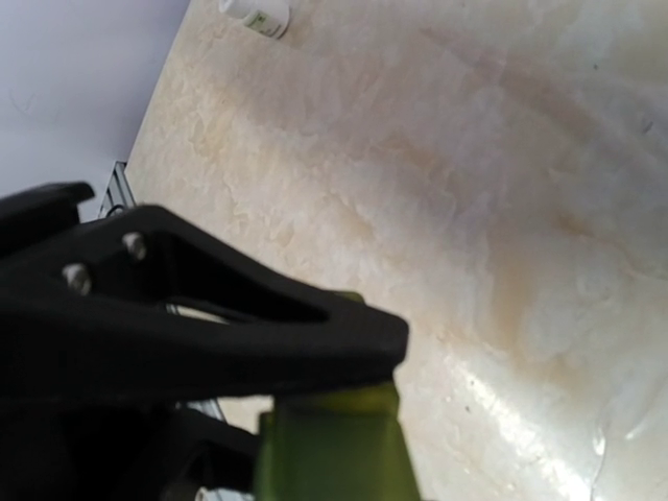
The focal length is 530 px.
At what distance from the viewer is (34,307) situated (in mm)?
79

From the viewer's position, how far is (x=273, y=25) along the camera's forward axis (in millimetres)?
392

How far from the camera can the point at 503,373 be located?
0.214m

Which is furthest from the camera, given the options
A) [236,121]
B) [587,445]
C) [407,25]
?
[236,121]

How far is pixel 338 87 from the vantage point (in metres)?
0.333

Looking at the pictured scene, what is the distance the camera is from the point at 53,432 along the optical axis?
10.2cm

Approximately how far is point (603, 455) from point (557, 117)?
0.447 feet

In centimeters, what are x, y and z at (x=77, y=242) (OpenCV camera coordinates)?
(-5.0, -0.2, 10.1)

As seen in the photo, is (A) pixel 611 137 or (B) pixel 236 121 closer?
(A) pixel 611 137

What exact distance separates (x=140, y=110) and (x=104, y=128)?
0.175 ft

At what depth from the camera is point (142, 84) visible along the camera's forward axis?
25.43 inches

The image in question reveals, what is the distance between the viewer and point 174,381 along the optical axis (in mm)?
86

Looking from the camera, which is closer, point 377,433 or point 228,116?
point 377,433

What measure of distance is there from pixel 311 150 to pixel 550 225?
0.181m

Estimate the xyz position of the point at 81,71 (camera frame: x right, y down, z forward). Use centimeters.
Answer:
(-30.4, -22.0, 60.1)

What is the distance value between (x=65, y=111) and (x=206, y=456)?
61.4 cm

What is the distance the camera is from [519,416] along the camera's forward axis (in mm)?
205

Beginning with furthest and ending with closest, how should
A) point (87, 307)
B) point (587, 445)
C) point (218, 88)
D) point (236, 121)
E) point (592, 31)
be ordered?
point (218, 88) → point (236, 121) → point (592, 31) → point (587, 445) → point (87, 307)

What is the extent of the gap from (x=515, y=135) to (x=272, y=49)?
24.8 centimetres

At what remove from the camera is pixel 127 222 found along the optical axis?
0.115 m

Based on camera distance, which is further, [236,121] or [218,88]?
[218,88]

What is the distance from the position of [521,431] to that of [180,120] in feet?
1.517

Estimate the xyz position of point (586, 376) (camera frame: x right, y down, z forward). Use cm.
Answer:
(9.7, 4.7, 18.7)
